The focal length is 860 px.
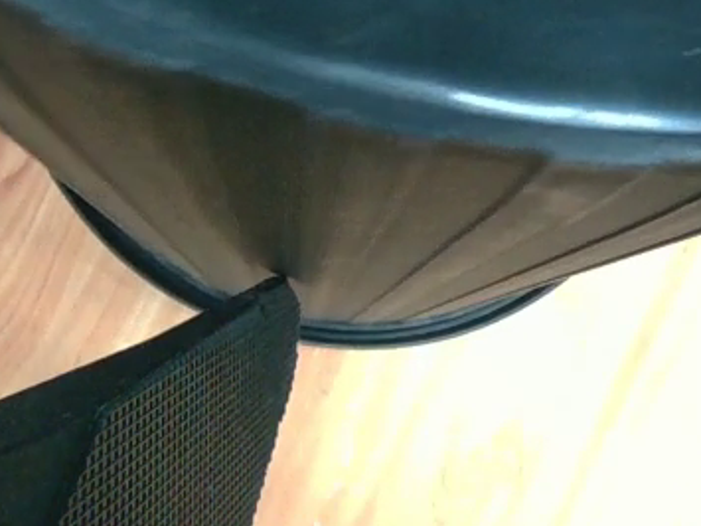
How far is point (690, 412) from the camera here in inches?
12.77

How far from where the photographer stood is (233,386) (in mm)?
130

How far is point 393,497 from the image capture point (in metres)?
0.318

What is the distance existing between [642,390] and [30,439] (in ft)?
0.907

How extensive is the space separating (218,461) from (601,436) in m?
0.230

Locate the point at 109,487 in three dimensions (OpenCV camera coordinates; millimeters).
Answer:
(-24, 23, 99)

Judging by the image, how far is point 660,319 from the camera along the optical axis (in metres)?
0.325

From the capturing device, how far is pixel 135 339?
0.316 metres

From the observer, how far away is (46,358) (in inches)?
12.39

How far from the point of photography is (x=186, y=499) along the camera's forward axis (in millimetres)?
117

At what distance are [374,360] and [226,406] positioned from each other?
19.5cm

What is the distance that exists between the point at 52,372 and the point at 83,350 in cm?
1.2

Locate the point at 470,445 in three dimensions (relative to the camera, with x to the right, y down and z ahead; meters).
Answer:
(0.045, 0.067, 0.320)

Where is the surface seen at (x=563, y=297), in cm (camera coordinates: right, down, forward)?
(8.2, 1.4, 32.4)

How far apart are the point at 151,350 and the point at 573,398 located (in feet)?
0.775

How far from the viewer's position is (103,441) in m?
0.097

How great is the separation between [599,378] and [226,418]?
0.227m

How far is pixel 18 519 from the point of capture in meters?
0.084
